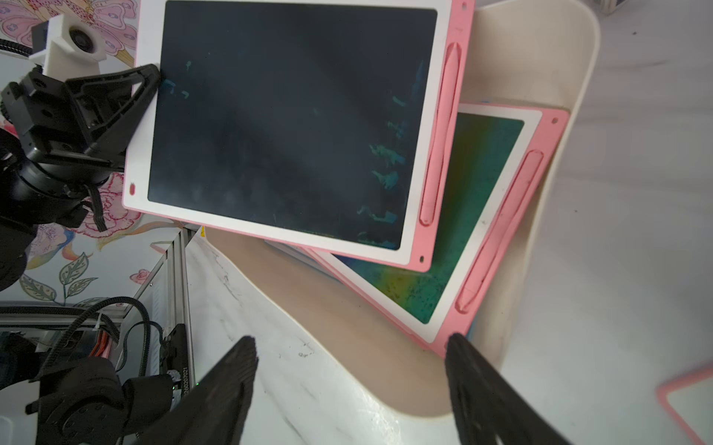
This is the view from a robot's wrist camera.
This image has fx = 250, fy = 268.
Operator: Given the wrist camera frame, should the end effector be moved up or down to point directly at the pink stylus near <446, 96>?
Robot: up
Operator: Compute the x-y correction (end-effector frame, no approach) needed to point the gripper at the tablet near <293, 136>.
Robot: left 44 millimetres; up 52 millimetres
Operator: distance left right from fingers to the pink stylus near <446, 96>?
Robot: right 65 millimetres
